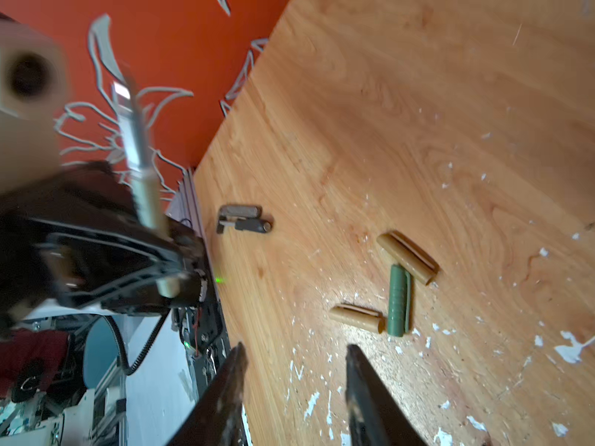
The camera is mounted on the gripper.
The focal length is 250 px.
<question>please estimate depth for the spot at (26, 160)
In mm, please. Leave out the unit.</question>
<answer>133</answer>
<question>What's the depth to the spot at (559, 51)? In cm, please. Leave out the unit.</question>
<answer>18.3</answer>
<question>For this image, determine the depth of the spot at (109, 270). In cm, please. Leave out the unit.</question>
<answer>15.0</answer>
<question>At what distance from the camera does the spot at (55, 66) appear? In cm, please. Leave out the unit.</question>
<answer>12.4</answer>
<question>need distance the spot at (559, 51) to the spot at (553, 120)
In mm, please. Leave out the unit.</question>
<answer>50</answer>
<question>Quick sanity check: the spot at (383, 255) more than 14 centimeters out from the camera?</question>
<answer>yep</answer>
